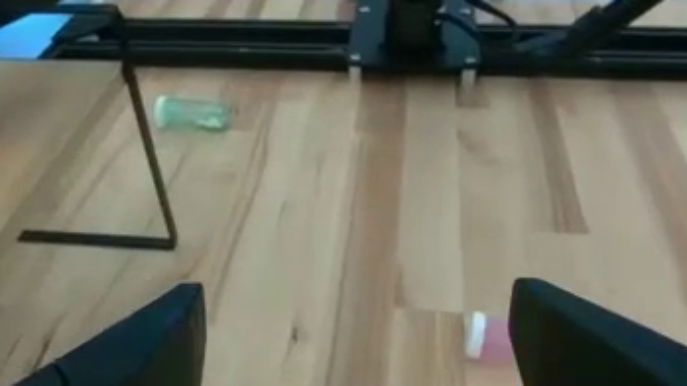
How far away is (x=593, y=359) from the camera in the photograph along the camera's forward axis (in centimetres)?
8.3

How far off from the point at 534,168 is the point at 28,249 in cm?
39.8

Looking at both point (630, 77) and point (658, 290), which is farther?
point (630, 77)

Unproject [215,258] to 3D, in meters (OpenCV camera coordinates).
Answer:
(-0.091, 0.047, 0.446)

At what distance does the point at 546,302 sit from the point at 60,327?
37.7 centimetres

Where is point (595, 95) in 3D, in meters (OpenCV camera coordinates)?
(0.232, -0.090, 0.609)

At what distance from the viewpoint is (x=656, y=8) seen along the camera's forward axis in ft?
2.40

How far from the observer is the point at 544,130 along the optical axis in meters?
0.56

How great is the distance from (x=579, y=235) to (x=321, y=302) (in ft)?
0.63

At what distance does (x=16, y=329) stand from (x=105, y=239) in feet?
0.30

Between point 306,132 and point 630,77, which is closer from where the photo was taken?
point 306,132

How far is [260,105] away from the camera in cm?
60.2

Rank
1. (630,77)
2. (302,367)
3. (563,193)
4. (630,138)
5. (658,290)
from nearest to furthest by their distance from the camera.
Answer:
1. (302,367)
2. (658,290)
3. (563,193)
4. (630,138)
5. (630,77)

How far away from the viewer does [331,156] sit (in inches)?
21.24

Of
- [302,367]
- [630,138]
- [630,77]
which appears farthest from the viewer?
[630,77]

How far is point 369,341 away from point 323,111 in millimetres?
265

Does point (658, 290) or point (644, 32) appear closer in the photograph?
point (658, 290)

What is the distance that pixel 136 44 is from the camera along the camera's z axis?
670mm

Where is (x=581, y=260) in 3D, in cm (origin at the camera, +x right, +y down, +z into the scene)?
(16.1, 4.6, 44.5)

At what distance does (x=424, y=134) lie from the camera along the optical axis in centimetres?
56.1

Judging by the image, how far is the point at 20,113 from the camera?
32.1cm

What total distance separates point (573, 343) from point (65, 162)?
0.27 meters

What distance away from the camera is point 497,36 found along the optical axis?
664 millimetres
